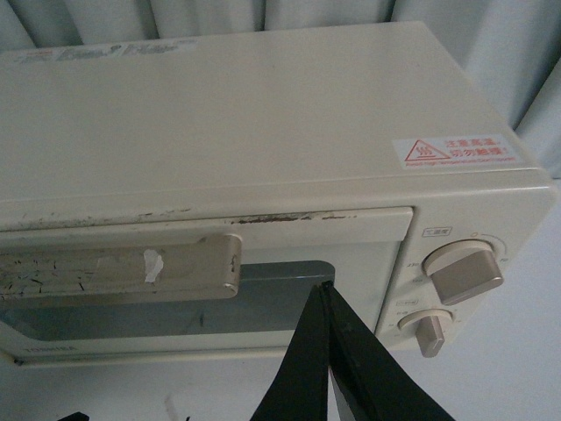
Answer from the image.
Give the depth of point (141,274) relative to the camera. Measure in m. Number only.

0.147

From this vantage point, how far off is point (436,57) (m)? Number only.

0.231

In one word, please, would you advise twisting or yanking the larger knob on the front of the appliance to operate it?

Twisting

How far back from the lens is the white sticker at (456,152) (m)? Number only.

0.162

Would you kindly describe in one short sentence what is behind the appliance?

Pale, draped fabric that looks like a curtain hangs behind it.

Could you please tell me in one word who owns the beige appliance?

Unknown

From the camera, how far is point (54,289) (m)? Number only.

0.145

